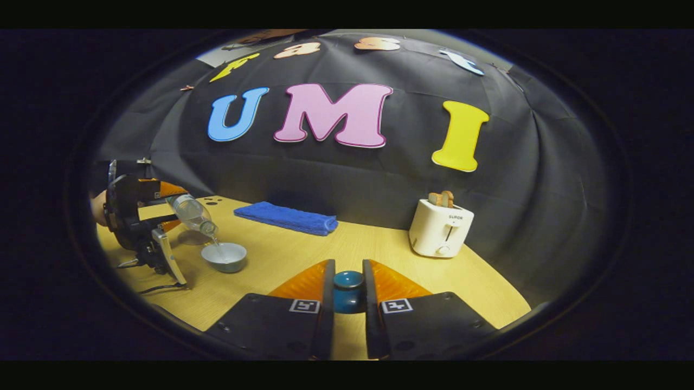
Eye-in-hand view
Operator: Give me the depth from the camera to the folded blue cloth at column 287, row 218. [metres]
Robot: 0.518
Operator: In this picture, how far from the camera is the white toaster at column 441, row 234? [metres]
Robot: 0.329
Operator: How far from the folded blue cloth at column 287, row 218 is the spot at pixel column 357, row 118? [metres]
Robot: 0.413
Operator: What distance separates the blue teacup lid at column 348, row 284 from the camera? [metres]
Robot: 0.107
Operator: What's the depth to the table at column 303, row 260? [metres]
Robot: 0.324
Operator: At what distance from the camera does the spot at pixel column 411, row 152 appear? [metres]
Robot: 0.475
